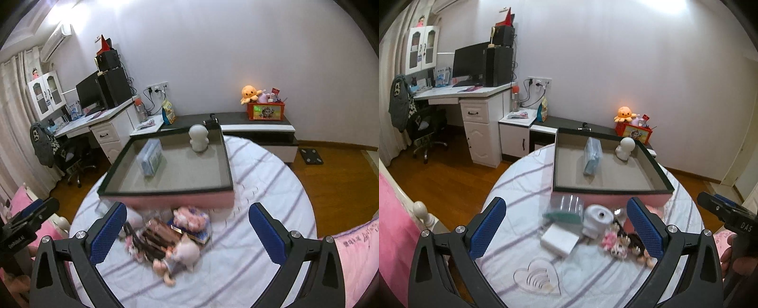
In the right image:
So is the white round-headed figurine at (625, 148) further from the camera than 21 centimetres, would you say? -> yes
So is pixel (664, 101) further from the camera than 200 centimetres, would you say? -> no
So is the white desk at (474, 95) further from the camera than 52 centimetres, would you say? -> yes
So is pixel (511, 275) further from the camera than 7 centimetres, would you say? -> yes
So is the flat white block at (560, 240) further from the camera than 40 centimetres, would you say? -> no
